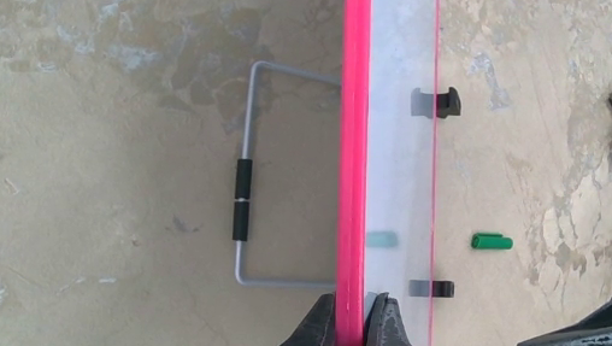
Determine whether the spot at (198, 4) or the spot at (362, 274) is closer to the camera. spot at (362, 274)
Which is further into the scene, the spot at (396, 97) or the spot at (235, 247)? spot at (235, 247)
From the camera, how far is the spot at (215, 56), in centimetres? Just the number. 36.8
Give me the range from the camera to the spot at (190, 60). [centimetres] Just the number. 36.1
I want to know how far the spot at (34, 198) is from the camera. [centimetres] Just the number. 31.7
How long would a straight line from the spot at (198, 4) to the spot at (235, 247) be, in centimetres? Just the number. 16.3
